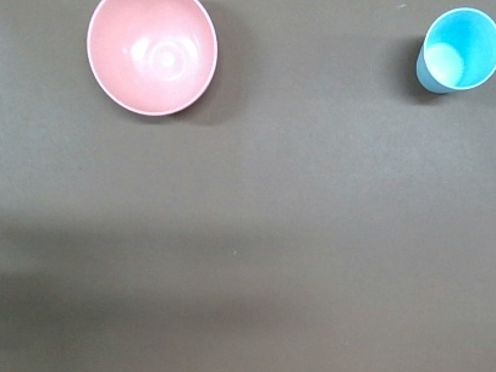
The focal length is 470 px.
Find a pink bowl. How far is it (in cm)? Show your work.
Pixel: (150, 38)
Endpoints: (106, 92), (197, 1)
Size in the image = √((197 - 106)² + (92 - 1)²) = 129 px
Actual size ≈ 13.5 cm
Distance = focal length × actual size / size in the image = 470 × 13.5 / 129 = 49.2 cm
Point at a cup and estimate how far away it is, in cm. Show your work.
Pixel: (459, 56)
Endpoints: (459, 7), (459, 90)
Size in the image = 90 - 7 = 83 px
Actual size ≈ 8.8 cm
Distance = focal length × actual size / size in the image = 470 × 8.8 / 83 = 49.8 cm
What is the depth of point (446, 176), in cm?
55.2
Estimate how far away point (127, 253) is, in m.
0.57
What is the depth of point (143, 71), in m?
0.52
